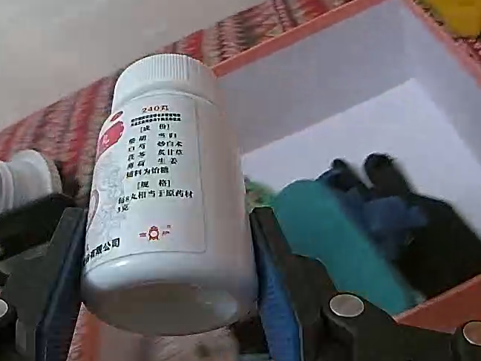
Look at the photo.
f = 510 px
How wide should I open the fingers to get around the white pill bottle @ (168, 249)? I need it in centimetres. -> My estimate is 3.0 cm.
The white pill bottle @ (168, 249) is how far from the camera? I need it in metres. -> 0.085 m, roughly.
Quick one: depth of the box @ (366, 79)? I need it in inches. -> That's 21.0 in.
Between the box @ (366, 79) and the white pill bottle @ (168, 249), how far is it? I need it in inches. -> I'd say 19.6 in.
